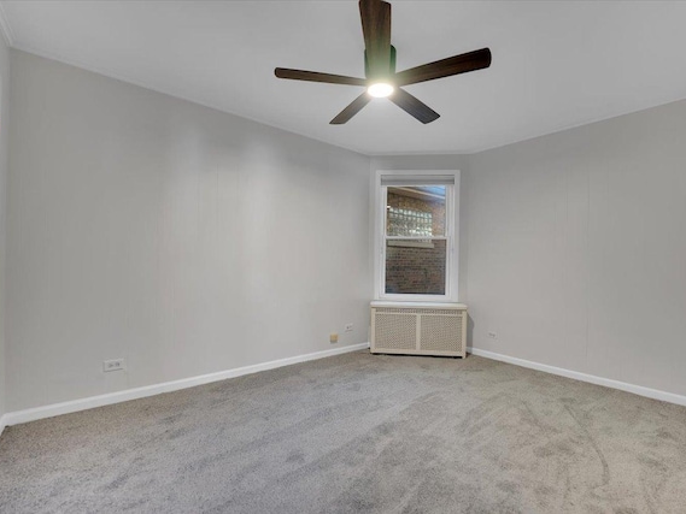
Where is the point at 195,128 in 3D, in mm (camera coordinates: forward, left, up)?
(3189, 1291, 1137)

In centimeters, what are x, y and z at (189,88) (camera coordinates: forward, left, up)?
(295, 124, 138)

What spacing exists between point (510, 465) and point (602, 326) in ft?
6.59

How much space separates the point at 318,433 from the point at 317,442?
0.34ft

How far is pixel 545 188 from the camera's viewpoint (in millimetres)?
3650

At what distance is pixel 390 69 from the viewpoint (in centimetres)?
206

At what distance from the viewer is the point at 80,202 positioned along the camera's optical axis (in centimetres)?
265

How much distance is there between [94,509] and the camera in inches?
63.9

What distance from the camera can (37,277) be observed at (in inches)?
98.2

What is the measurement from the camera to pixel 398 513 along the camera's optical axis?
1565 millimetres

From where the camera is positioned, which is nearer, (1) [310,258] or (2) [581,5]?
(2) [581,5]

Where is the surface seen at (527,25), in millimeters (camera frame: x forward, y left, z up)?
(2002, -1066, 1335)

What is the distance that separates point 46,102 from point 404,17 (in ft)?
8.10

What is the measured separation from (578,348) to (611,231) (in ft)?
3.79

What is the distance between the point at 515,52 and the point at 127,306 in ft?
10.9

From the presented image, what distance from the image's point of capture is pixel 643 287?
2938 mm

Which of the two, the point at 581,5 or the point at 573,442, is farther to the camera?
the point at 573,442

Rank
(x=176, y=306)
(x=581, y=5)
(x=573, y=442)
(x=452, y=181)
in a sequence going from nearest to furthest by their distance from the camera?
(x=581, y=5)
(x=573, y=442)
(x=176, y=306)
(x=452, y=181)

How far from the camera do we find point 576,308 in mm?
3369

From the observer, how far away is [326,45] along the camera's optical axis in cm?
227

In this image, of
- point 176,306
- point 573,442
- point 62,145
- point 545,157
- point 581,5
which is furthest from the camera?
point 545,157

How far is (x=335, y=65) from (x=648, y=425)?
131 inches

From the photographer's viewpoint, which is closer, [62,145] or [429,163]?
[62,145]
